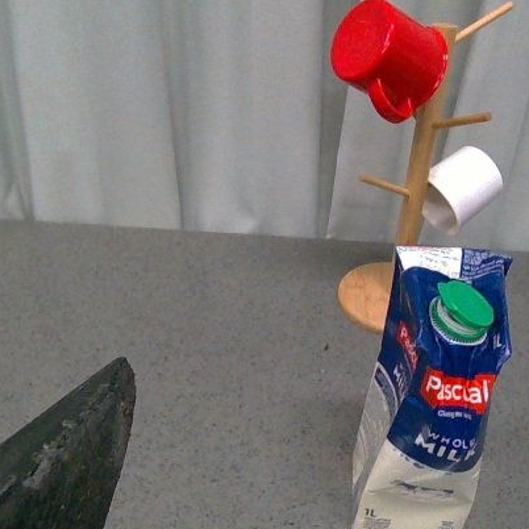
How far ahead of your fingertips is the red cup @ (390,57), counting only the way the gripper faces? 35 cm.
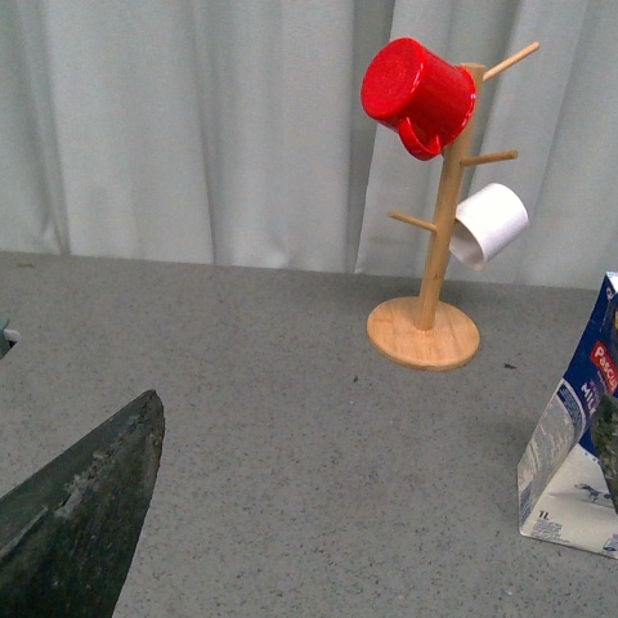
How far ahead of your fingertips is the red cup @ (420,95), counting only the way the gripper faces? 35 cm.
